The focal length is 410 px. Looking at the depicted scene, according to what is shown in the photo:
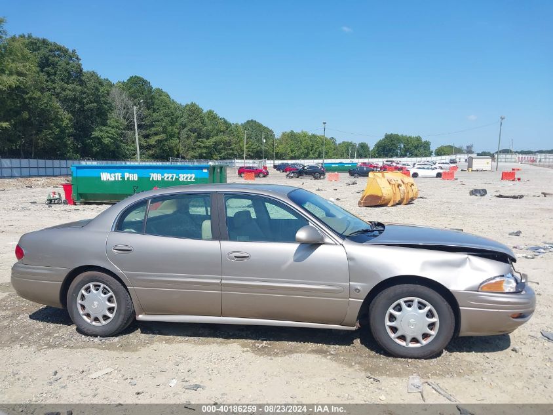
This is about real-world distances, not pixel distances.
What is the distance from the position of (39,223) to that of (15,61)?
3981 cm

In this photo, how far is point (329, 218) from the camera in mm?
4367

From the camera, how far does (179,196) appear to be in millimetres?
4411

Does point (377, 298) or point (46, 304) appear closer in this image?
point (377, 298)

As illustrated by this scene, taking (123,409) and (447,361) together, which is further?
(447,361)

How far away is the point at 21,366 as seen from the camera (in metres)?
3.75

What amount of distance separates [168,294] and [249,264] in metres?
0.93

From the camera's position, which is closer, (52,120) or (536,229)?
(536,229)

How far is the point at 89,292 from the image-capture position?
431cm

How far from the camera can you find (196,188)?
175 inches

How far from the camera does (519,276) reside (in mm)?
4049

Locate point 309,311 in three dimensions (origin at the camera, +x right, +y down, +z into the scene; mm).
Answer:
(315, 991, 3869)

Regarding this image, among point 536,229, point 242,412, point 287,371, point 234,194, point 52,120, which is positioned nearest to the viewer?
point 242,412

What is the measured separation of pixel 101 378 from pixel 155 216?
1.65 metres

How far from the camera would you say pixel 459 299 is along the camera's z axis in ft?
11.8

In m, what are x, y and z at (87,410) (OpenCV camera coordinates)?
(-1.42, 1.52, 3.05)

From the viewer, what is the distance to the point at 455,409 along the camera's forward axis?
300cm

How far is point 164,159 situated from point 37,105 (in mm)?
34491

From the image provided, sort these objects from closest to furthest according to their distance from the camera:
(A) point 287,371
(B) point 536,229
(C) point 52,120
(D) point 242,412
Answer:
1. (D) point 242,412
2. (A) point 287,371
3. (B) point 536,229
4. (C) point 52,120

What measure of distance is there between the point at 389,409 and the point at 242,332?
1.88 meters

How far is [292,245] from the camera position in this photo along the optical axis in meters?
3.91

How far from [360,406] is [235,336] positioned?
1670 mm

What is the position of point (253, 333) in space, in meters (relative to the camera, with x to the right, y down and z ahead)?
(-0.25, 1.37, 4.41)
